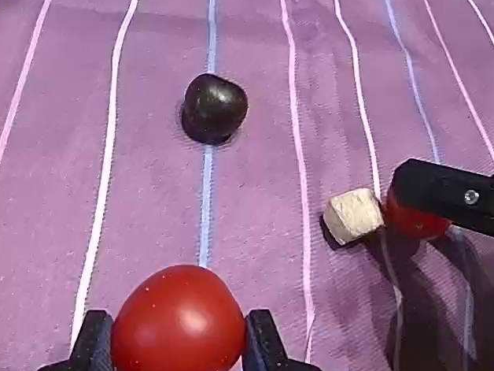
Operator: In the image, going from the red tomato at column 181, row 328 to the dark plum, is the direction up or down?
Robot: Up
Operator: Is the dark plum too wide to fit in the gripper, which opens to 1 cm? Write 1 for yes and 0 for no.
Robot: 1
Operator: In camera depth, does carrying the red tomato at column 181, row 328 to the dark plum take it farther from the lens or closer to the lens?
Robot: Farther
